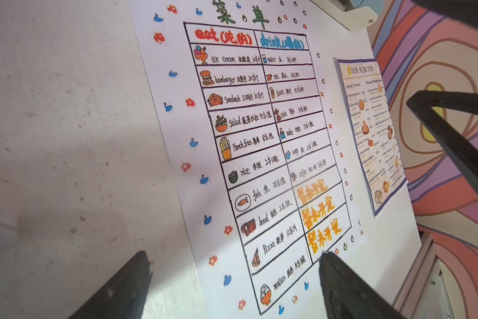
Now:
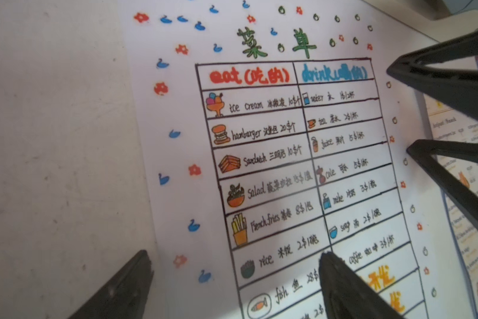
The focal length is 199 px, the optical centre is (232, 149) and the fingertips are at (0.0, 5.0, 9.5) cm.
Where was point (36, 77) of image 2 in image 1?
[52, 9]
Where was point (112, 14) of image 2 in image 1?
out of view
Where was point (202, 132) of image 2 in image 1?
[193, 75]
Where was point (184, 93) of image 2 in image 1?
[176, 43]
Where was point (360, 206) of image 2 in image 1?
[304, 138]
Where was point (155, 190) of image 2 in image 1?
[162, 114]
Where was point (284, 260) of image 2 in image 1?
[257, 171]
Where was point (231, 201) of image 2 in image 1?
[218, 127]
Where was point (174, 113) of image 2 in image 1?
[171, 58]
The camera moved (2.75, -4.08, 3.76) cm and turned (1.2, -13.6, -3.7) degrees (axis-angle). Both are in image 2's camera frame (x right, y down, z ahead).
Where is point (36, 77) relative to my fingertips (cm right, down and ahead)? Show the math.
Match in image 1: (52, 9)
Lens distortion: small
With the camera's turn undone = (52, 9) rotated by (-1.2, 13.6, 3.7) degrees = (133, 27)
Parallax in x = 133 − 36 = 97 px
Pixels from centre = 133 − 232 = -99 px
Depth = (focal length × move right − pixels from centre × move ahead) / parallax = (199 × 2.75 − (-99) × 3.76) / 97 = (547.25 − (-372.24)) / 97 = 919.49 / 97 = 9.5 cm
Right of the camera ≈ -9.4 cm
Down from the camera ≈ -3.2 cm
From the fingertips = (right, down, depth) − fingertips = (-9.4, -3.2, 9.5) − (0.0, 5.0, 9.5) = (-9.4, -8.2, 0.0) cm
Between the fingers? no
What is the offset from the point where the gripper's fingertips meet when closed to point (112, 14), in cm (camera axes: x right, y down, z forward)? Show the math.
Match in image 1: out of view, so can't triangulate
Estimated depth ≈ 10.7 cm
Right of the camera ≈ -6.5 cm
Down from the camera ≈ -6.8 cm
From the fingertips = (right, down, depth) − fingertips = (-6.5, -6.8, 10.7) − (0.0, 5.0, 9.5) = (-6.5, -11.8, 1.2) cm
Between the fingers? no
